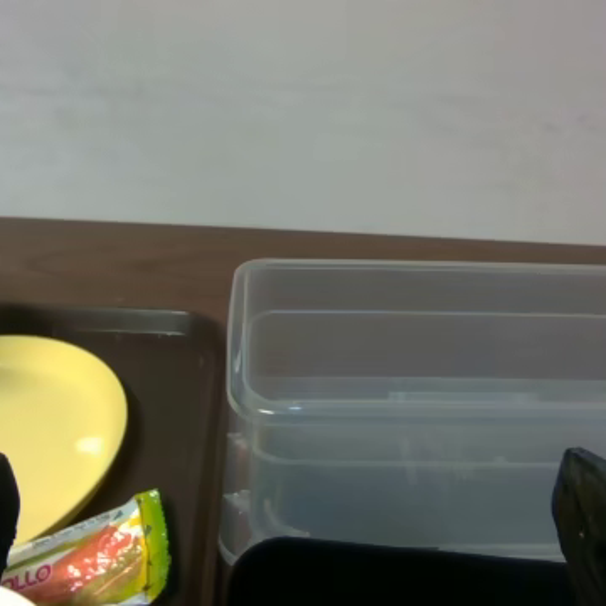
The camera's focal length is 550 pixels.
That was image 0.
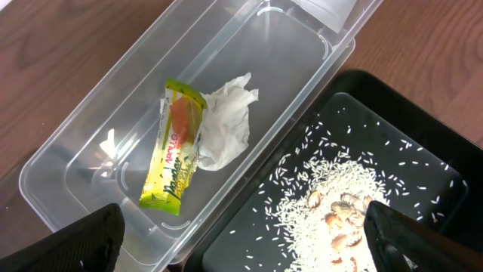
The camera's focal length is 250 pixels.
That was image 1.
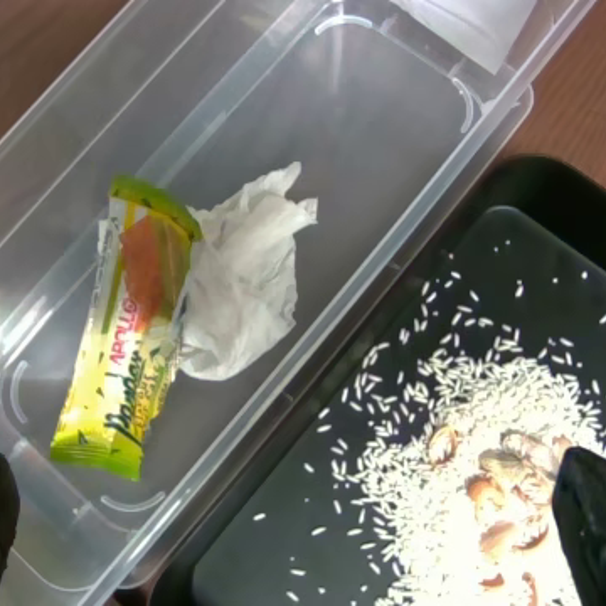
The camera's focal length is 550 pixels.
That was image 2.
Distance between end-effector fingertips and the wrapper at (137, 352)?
157mm
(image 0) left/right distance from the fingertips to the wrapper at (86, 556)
Left 87mm
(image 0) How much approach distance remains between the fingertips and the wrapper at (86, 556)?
107mm
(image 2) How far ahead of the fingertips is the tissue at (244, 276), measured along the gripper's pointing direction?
165mm
